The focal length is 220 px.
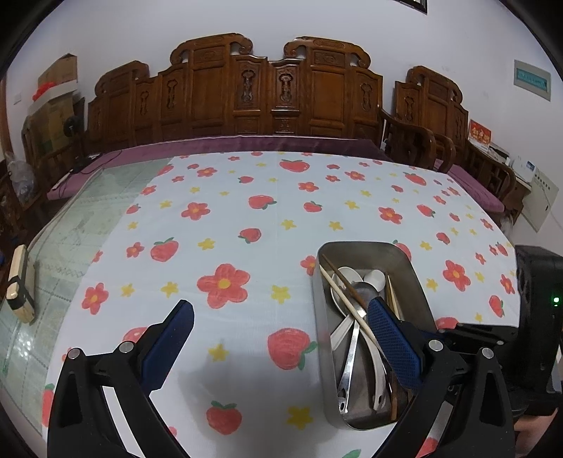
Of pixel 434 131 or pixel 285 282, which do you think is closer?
pixel 285 282

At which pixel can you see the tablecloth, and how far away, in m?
(246, 218), 0.373 m

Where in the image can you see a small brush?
(17,282)

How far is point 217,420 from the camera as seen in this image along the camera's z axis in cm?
14.8

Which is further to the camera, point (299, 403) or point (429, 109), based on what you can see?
point (429, 109)

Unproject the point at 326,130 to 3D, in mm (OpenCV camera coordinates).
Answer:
(268, -642, 1136)

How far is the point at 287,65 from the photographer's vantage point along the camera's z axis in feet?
3.118

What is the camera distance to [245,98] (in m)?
1.045

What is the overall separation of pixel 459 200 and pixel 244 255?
65.7cm

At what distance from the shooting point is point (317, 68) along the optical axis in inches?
37.51

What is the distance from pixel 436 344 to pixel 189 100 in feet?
4.741

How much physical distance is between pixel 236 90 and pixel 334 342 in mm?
1308

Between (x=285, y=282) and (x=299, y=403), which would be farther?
(x=285, y=282)

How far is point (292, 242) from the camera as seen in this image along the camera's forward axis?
0.334 meters

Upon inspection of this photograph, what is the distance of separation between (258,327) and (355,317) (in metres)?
0.108

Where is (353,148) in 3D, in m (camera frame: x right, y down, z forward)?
(0.378, -0.478, 1.016)

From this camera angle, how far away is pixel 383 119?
3.415 ft

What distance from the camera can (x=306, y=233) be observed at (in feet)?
1.150

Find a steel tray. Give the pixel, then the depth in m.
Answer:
(415, 278), 0.220 m

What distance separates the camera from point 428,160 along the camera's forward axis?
0.683 meters
